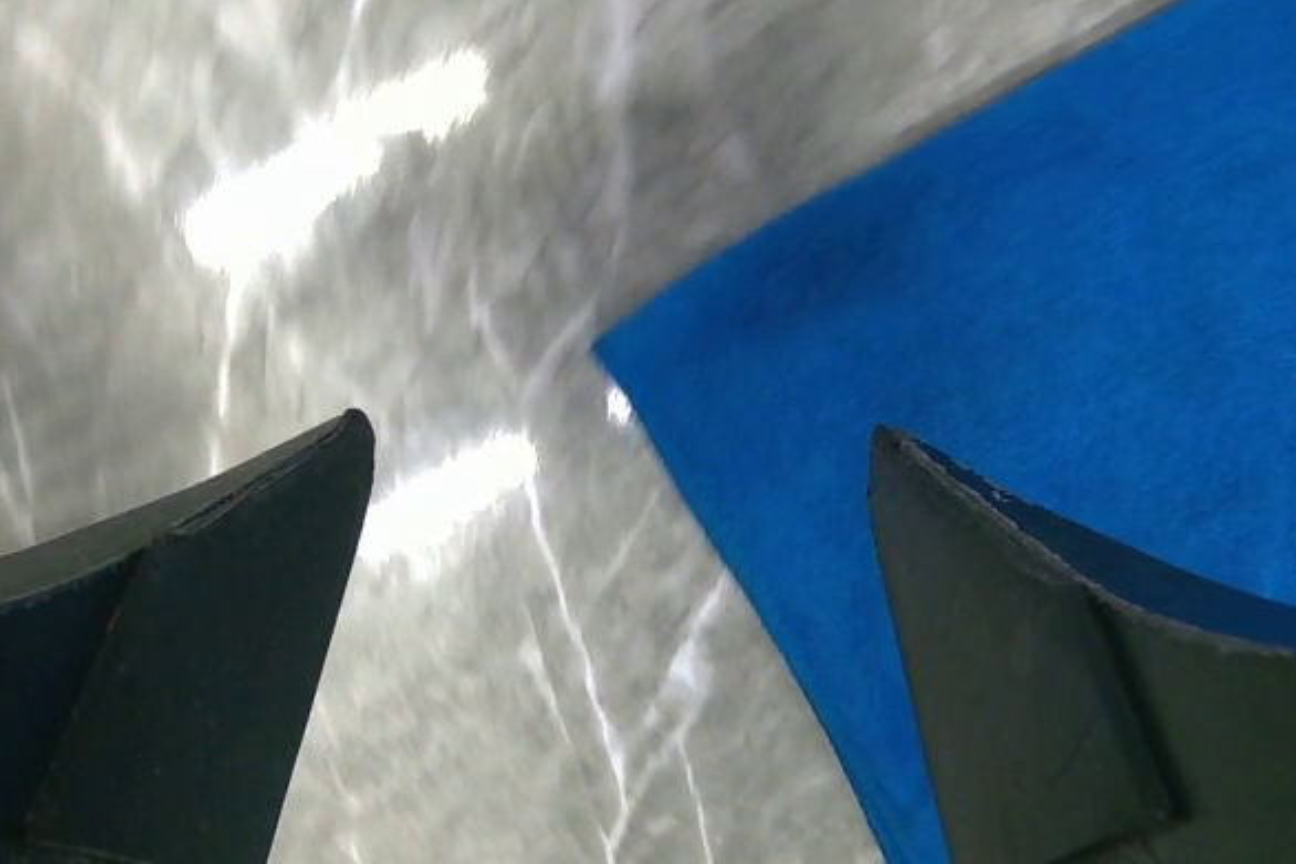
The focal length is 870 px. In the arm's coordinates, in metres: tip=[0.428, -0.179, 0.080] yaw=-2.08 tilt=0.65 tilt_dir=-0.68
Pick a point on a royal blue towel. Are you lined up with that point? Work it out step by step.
Royal blue towel: pixel (1093, 290)
Going straight down, the gripper lands at: (597, 348)
Offset right in the picture ≈ 0.127 m
Offset up in the picture ≈ 0.013 m
Picture right, in the arm's axes = (cos(yaw), sin(yaw)) = (cos(-2.08), sin(-2.08)) = (-0.487, -0.873)
Picture up, in the arm's axes = (-sin(yaw), cos(yaw)) = (0.873, -0.487)
Move = offset right × picture right + offset up × picture up = 0.127 × (-0.487, -0.873) + 0.013 × (0.873, -0.487) = (-0.051, -0.117) m
Goal = tip + move = (0.428, -0.179) + (-0.051, -0.117) = (0.377, -0.296) m
Length of the move = √((-0.051)² + (-0.117)²) = 0.128 m
Lined up (within 0.02 m)? 0.128 ≥ 0.02, so no
